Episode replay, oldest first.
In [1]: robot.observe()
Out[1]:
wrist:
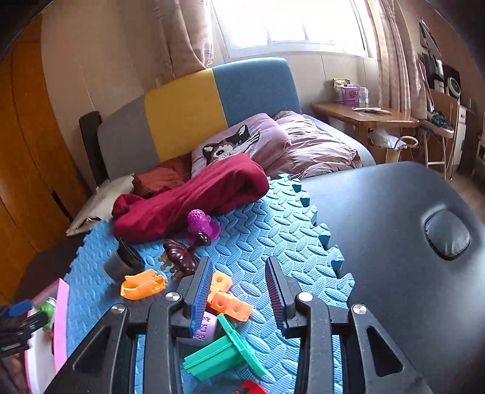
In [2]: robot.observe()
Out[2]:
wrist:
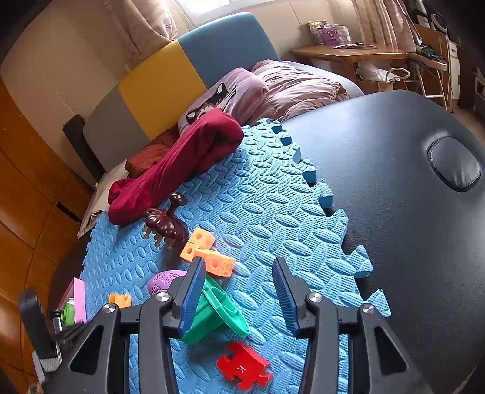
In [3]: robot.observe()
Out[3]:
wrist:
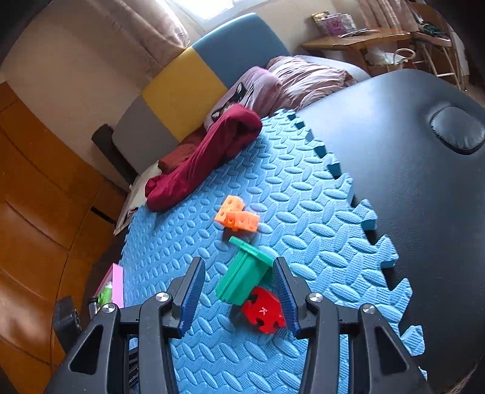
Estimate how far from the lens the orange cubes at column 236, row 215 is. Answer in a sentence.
In this image, the depth of the orange cubes at column 236, row 215 is roughly 22.4cm.
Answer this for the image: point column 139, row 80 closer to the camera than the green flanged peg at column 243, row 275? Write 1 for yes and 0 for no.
0
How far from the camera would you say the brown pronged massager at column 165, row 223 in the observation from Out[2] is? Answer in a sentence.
The brown pronged massager at column 165, row 223 in the observation from Out[2] appears at a camera distance of 20.3cm.
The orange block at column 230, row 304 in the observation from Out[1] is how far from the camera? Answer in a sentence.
The camera sees the orange block at column 230, row 304 in the observation from Out[1] at a depth of 17.4cm.
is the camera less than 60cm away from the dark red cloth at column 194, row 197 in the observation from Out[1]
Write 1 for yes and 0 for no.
1
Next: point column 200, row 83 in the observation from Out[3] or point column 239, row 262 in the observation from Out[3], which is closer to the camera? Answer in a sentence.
Between point column 200, row 83 in the observation from Out[3] and point column 239, row 262 in the observation from Out[3], the one closer to the camera is point column 239, row 262 in the observation from Out[3].
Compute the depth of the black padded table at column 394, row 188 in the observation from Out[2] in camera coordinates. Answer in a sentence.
Seen from the camera, the black padded table at column 394, row 188 in the observation from Out[2] lies at a depth of 15.9cm.
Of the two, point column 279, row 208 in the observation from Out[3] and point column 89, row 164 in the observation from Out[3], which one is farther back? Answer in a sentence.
As for point column 279, row 208 in the observation from Out[3] and point column 89, row 164 in the observation from Out[3], the farther away is point column 89, row 164 in the observation from Out[3].
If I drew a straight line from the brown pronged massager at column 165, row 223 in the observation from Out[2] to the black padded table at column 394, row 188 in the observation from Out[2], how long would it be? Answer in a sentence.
In the real scene, the brown pronged massager at column 165, row 223 in the observation from Out[2] and the black padded table at column 394, row 188 in the observation from Out[2] are separated by 27.3cm, point to point.
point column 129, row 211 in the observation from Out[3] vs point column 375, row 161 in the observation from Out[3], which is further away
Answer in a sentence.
Of point column 129, row 211 in the observation from Out[3] and point column 375, row 161 in the observation from Out[3], the one sitting further away is point column 129, row 211 in the observation from Out[3].
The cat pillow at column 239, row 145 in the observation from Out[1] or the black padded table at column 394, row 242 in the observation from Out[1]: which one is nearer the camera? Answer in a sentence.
Out of the cat pillow at column 239, row 145 in the observation from Out[1] and the black padded table at column 394, row 242 in the observation from Out[1], closest to the camera is the black padded table.
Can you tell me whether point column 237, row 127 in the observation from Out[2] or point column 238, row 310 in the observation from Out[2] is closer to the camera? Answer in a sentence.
From the camera's viewpoint, the closer of point column 237, row 127 in the observation from Out[2] and point column 238, row 310 in the observation from Out[2] is point column 238, row 310 in the observation from Out[2].
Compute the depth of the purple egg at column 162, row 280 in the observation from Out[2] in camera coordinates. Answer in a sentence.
The purple egg at column 162, row 280 in the observation from Out[2] sits 17.9cm from the camera.
